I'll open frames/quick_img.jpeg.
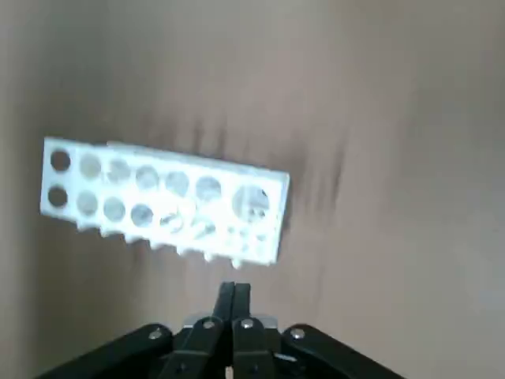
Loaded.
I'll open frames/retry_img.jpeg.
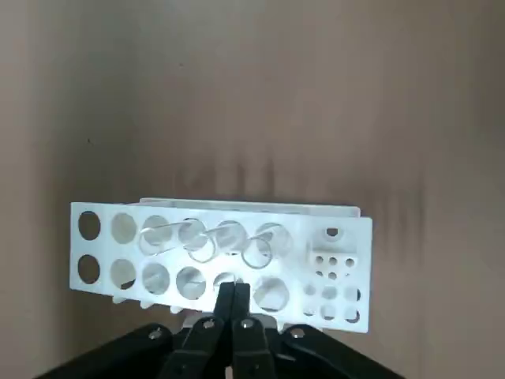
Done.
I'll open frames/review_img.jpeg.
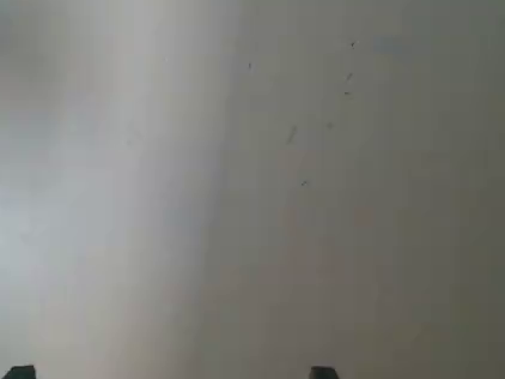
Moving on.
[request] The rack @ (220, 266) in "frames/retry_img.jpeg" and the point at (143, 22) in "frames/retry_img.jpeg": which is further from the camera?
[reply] The point at (143, 22) in "frames/retry_img.jpeg" is further.
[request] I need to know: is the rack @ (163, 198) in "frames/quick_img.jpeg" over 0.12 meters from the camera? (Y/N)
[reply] Y
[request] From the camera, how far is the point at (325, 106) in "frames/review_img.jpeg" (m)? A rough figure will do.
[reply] 0.57 meters or so.
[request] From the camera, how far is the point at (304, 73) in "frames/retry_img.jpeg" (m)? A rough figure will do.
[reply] About 0.28 meters.
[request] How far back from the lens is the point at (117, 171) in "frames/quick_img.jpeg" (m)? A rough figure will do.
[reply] About 0.27 meters.
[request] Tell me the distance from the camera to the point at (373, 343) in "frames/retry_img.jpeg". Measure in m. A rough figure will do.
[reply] It's about 0.27 meters away.
